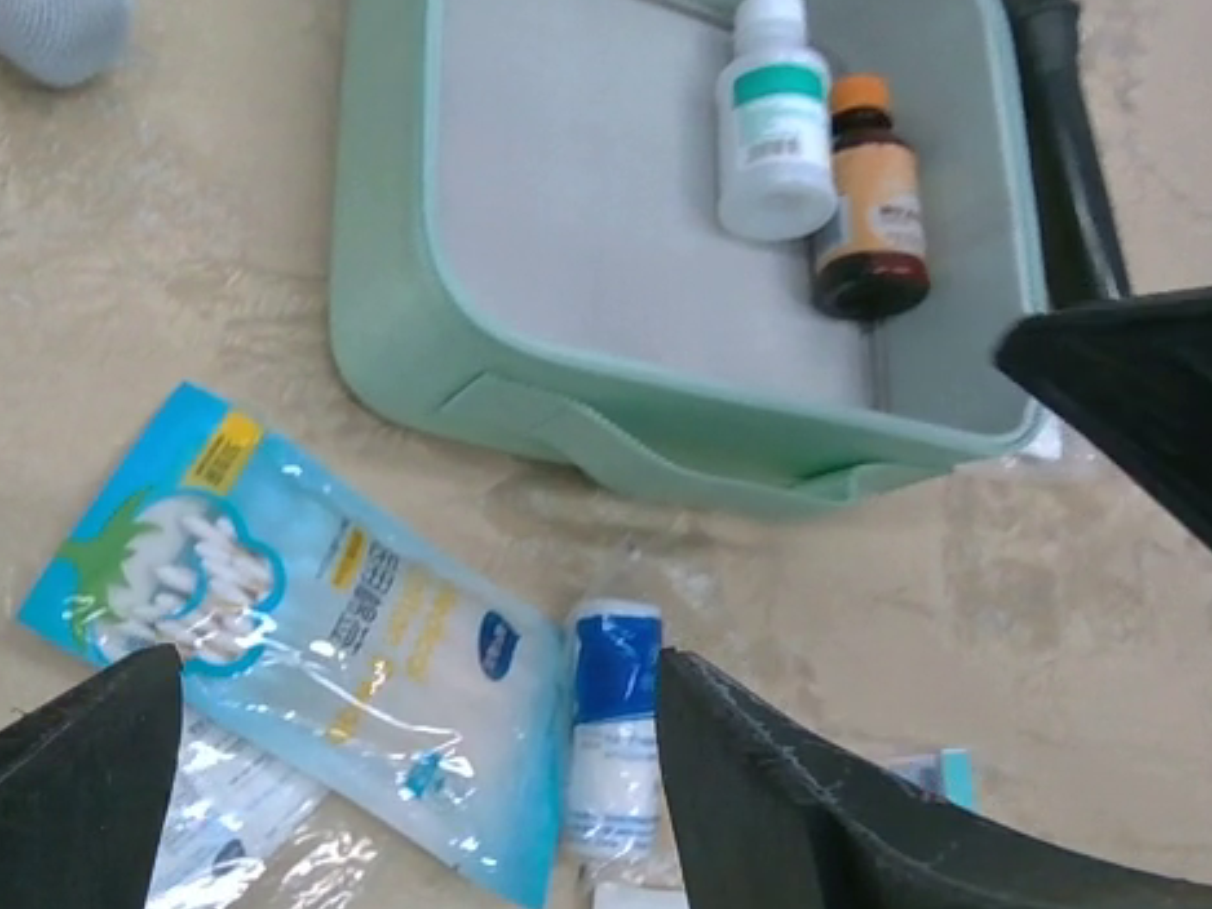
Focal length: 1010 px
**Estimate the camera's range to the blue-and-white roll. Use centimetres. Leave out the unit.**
32.4

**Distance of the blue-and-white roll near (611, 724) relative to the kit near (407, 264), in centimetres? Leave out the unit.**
15.7

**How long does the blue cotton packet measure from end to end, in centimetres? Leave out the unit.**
16.8

